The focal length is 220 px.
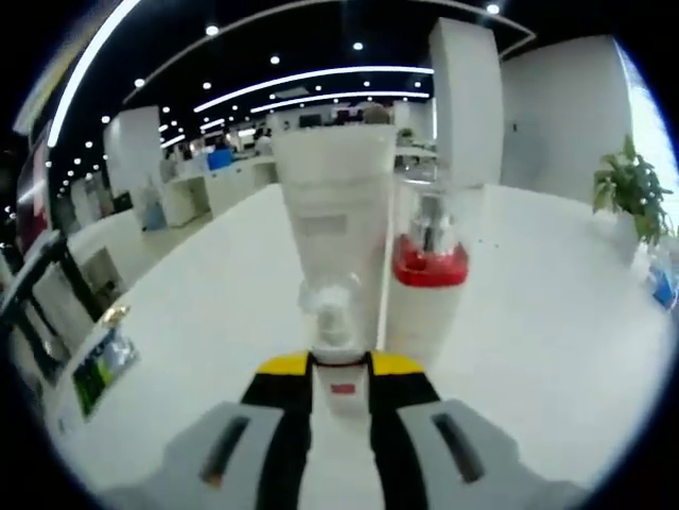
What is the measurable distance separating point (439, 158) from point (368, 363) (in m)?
2.868

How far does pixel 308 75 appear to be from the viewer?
3616mm

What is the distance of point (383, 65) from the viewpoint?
127.61 inches

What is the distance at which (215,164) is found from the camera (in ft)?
7.833

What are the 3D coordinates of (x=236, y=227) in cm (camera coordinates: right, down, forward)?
(-25.9, -6.3, 50.9)

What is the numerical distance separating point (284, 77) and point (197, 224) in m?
3.568

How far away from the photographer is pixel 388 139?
90 mm

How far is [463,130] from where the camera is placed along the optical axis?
6.048 ft

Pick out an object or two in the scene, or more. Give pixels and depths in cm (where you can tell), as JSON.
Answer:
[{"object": "tall white tube", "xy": [335, 228], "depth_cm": 10.4}, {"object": "red-collared pump bottle", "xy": [429, 281], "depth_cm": 9.1}, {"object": "leaflet", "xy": [101, 367]}, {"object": "small clear-capped bottle", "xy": [337, 339]}]

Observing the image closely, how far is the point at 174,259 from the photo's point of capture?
39.3cm

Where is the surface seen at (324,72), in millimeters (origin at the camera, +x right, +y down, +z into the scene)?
(-337, -3759, 3498)

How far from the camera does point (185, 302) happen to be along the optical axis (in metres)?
0.268

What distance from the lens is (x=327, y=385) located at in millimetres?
113

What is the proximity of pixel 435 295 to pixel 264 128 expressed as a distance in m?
6.132

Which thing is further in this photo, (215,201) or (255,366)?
(215,201)

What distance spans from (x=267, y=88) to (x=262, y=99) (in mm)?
334

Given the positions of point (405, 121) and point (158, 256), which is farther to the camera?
point (405, 121)

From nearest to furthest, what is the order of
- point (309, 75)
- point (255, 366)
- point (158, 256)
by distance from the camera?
point (255, 366)
point (158, 256)
point (309, 75)
